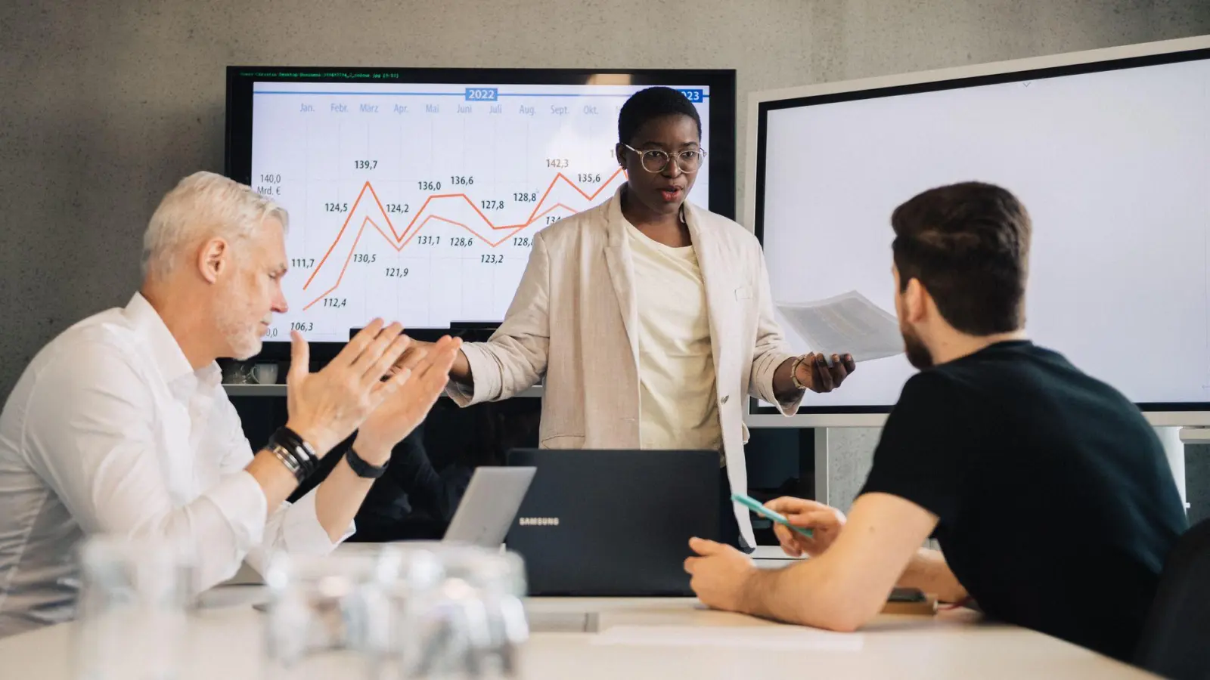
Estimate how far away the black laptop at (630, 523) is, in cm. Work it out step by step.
Opposite edges: (511, 526), (720, 525)
Real span: about 30.4 cm
Span in the image = sqrt((720 - 511)^2 + (526 - 525)^2) = 209 px
Focal length: about 1130 px
Depth = focal length * real span / span in the image = 1130 * 30.4 / 209 = 164.4 cm
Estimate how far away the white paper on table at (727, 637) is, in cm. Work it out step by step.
Opposite edges: (592, 637), (863, 637)
Real span: about 31.1 cm
Span in the image = 863 - 592 = 271 px
Depth = focal length * real span / span in the image = 1130 * 31.1 / 271 = 129.7 cm
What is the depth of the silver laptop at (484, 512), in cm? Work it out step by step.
Opposite edges: (443, 540), (535, 468)
Real span: about 14.9 cm
Span in the image = sqrt((535 - 443)^2 + (540 - 468)^2) = 117 px
Depth = focal length * real span / span in the image = 1130 * 14.9 / 117 = 143.9 cm
